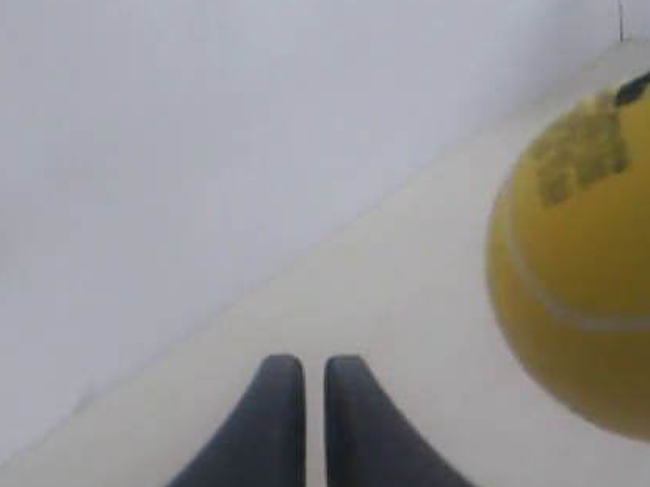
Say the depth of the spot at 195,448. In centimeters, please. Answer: 47.7cm.
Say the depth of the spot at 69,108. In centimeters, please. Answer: 48.2cm.
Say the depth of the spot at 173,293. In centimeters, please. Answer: 58.1cm.
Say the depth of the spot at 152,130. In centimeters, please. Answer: 53.1cm.
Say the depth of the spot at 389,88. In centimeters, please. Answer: 70.9cm.
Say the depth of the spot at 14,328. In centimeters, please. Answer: 49.0cm.
